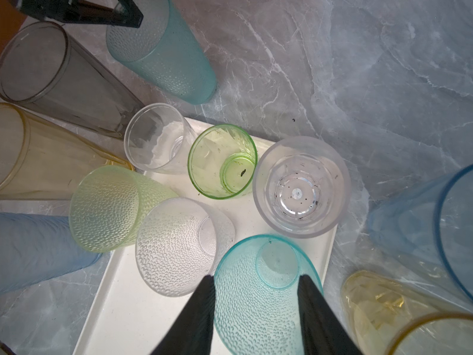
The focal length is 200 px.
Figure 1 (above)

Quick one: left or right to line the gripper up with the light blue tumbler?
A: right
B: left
B

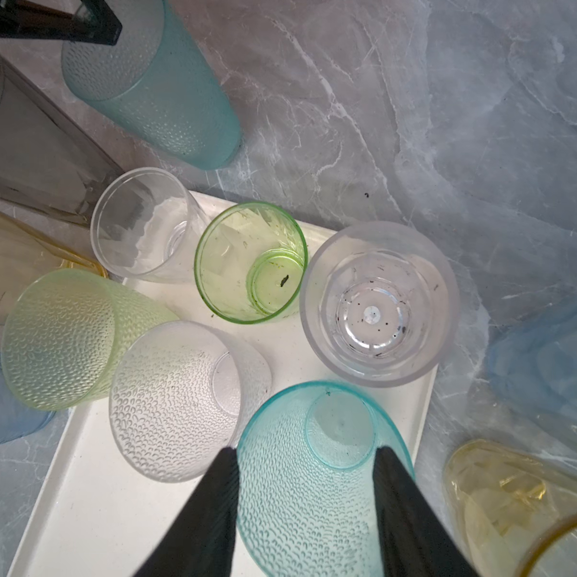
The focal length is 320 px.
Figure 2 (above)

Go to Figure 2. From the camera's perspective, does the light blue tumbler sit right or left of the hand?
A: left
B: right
A

